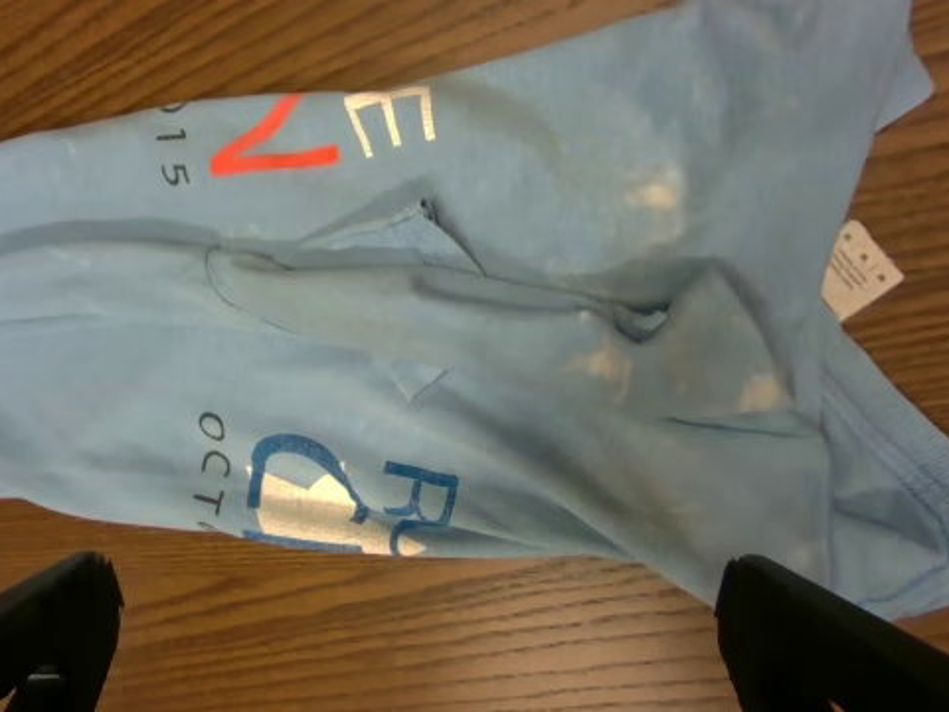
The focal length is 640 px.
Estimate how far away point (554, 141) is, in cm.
23.6
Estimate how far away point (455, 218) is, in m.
0.242
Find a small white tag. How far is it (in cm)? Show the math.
Position in the image: (864, 275)
Edges: (833, 250), (873, 299)
Size in pixels = √((873 − 833)² + (299 − 250)²) = 63 px
True size ≈ 2.1 cm
Depth = focal length × true size ÷ size in pixels = 640 × 2.1 ÷ 63 = 21.3 cm
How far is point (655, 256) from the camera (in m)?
0.233
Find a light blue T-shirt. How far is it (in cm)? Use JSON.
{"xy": [416, 319], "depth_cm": 24.1}
